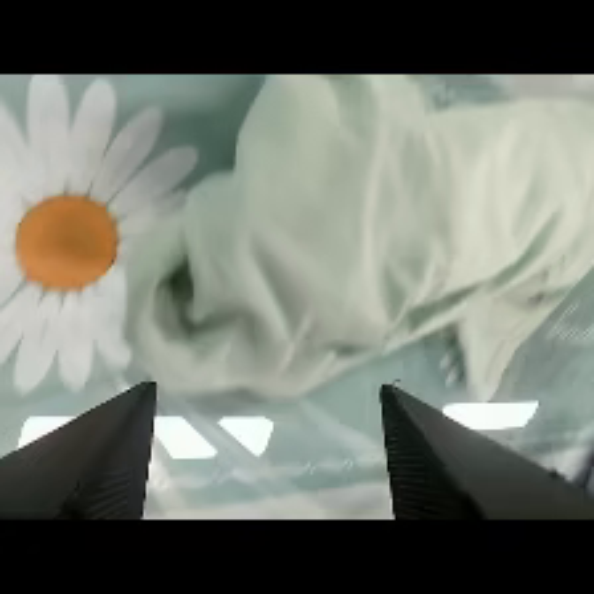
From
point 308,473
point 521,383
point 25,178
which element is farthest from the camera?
point 521,383

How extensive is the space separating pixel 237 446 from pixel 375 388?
0.102 metres

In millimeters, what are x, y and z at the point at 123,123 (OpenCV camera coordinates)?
(-54, -65, 226)

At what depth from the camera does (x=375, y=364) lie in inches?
14.94

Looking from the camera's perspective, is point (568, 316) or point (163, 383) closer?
point (163, 383)

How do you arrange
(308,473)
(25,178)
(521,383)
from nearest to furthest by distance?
(25,178) → (308,473) → (521,383)

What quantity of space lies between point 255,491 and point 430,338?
0.489 feet

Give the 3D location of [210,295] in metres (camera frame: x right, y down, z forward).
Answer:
(-0.028, -0.005, 0.275)

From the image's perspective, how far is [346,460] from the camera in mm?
399

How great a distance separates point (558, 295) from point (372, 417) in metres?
0.211

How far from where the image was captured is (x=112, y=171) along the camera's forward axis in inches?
9.05

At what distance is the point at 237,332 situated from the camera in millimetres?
295

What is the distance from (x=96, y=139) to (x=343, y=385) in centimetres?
20.6

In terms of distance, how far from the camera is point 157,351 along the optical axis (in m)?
0.272

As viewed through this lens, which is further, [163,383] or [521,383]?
[521,383]

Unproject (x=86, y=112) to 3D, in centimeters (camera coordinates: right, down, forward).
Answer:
(-6.5, -6.6, 21.6)

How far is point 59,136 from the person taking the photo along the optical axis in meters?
0.213

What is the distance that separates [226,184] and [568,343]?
1.347 ft

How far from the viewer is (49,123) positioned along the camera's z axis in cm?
21.0

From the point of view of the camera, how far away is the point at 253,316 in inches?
11.50

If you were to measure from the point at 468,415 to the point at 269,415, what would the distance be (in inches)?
8.28

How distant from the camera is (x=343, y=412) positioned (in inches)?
14.87

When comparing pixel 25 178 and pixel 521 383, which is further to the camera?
pixel 521 383
